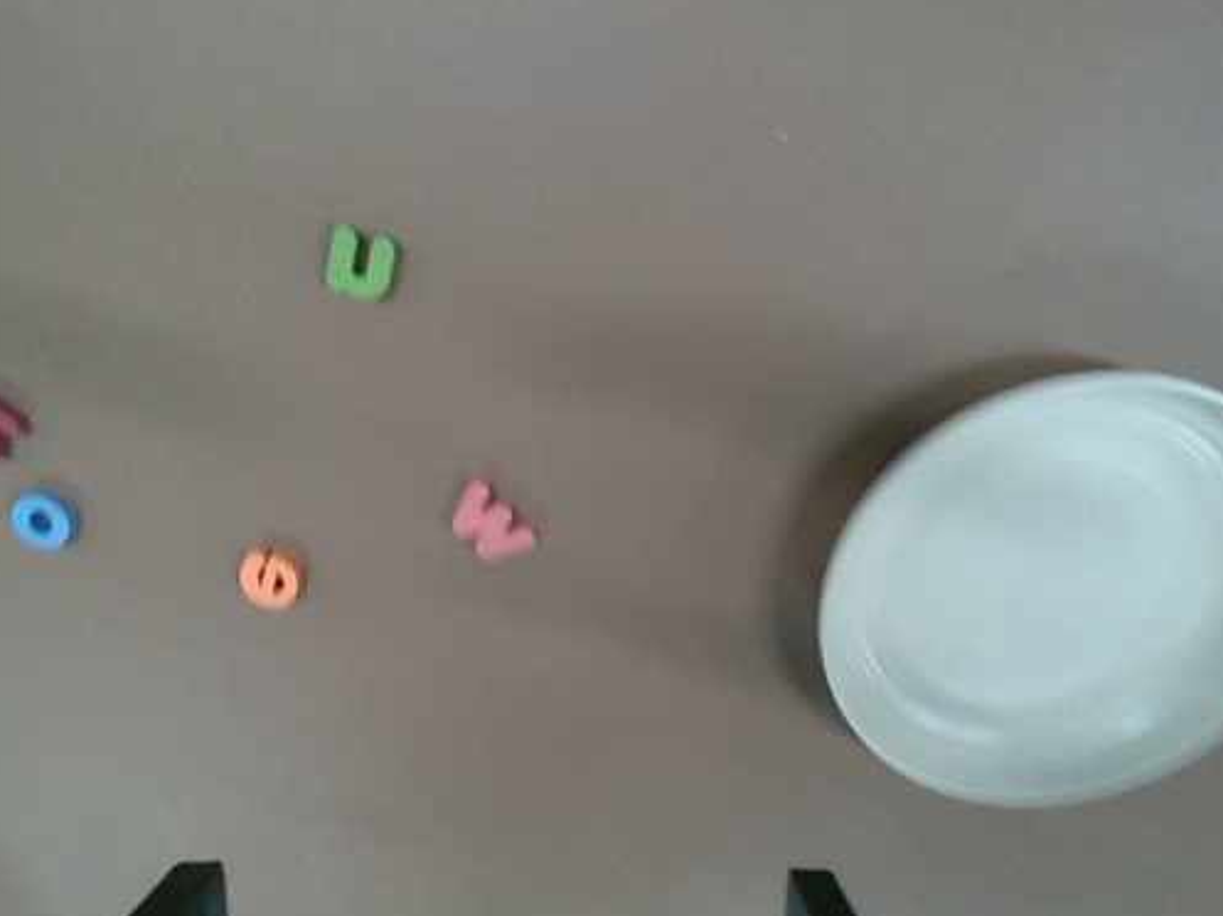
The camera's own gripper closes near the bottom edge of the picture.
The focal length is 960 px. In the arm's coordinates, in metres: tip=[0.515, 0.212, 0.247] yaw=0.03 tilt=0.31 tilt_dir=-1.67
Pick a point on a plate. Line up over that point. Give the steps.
Plate: pixel (1076, 582)
Spot straight below the gripper: (569, 438)
Offset right in the image ≈ 0.215 m
Offset up in the image ≈ -0.061 m
Image right, in the arm's axes = (cos(yaw), sin(yaw)) = (cos(0.03), sin(0.03)) = (1.000, 0.030)
Image up, in the arm's axes = (-sin(yaw), cos(yaw)) = (-0.030, 1.000)
Move = offset right · image right + offset up · image up = 0.215 · (1.000, 0.030) + (-0.061) · (-0.030, 1.000) = (0.217, -0.055) m
Goal = tip + move = (0.515, 0.212) + (0.217, -0.055) = (0.732, 0.157) m
Length of the move = √(0.217² + (-0.055)²) = 0.224 m
Already lined up (within 0.02 m)? 0.224 ≥ 0.02, so no
